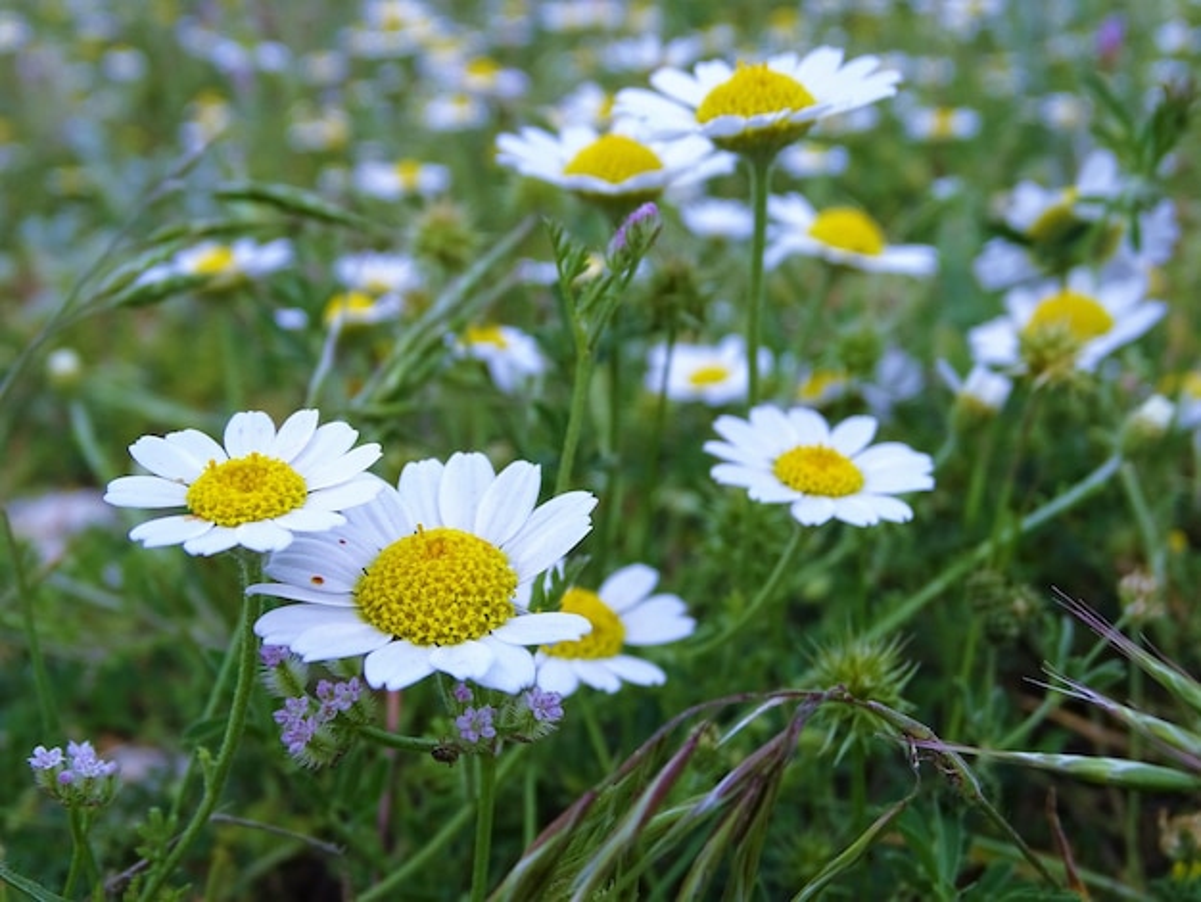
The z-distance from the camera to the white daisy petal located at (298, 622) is 6.1 inches.
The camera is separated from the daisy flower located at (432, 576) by 6.2 inches.
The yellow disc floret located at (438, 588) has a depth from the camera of 6.2 inches.
